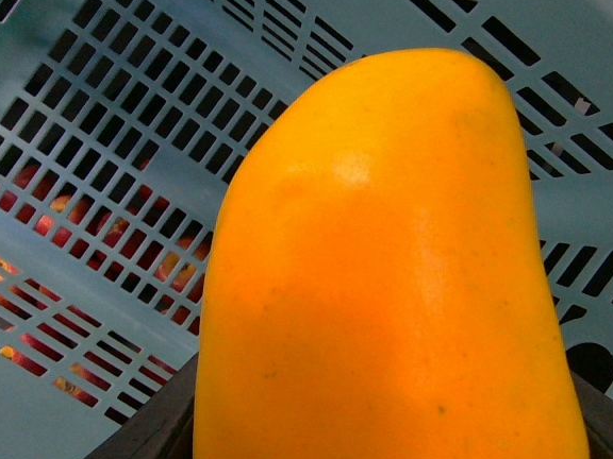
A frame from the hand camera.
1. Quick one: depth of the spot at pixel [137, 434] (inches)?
2.6 in
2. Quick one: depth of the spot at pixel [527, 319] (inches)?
2.4 in
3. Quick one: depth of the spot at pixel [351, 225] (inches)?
2.4 in
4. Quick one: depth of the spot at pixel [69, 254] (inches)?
11.3 in
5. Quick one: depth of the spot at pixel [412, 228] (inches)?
2.4 in
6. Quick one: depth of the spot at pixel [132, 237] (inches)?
11.4 in
